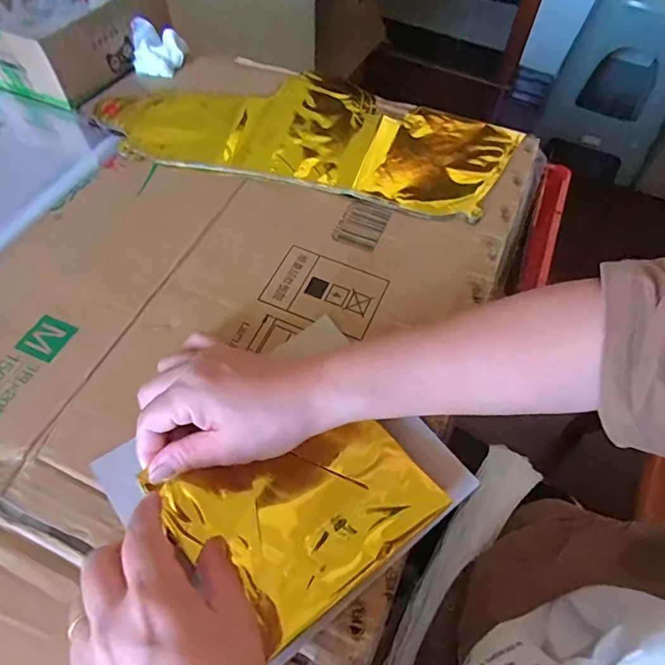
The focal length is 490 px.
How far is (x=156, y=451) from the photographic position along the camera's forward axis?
300 millimetres

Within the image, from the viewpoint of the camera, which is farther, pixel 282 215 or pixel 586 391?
pixel 282 215

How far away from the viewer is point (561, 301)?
11.25 inches

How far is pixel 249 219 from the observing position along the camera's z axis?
44.5 cm

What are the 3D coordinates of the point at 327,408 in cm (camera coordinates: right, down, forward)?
(-0.3, 4.4, 28.8)

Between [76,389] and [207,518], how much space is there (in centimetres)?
13.3

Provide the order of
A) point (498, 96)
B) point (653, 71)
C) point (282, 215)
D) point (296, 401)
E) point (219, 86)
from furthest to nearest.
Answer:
1. point (498, 96)
2. point (653, 71)
3. point (219, 86)
4. point (282, 215)
5. point (296, 401)

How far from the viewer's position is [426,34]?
7.784ft

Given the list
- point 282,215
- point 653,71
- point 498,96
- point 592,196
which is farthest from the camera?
point 498,96

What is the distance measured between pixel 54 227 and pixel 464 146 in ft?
1.316

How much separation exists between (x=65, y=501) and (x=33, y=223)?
0.261 m

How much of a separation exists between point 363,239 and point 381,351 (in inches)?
6.69

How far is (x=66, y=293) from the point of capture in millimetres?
392

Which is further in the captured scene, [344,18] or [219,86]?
[344,18]

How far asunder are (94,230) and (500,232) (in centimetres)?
36.3

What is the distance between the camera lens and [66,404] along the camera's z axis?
0.340 m

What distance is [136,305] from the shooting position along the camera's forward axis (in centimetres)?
38.7

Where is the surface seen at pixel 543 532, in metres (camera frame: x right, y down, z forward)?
(0.194, 0.185, 0.454)

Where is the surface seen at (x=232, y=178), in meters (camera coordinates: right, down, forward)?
(-0.095, -0.147, 0.470)

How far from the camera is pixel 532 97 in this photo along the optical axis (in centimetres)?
205.3

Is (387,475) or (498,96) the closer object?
(387,475)

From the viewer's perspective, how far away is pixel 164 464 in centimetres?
30.0

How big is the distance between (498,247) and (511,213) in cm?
5.4
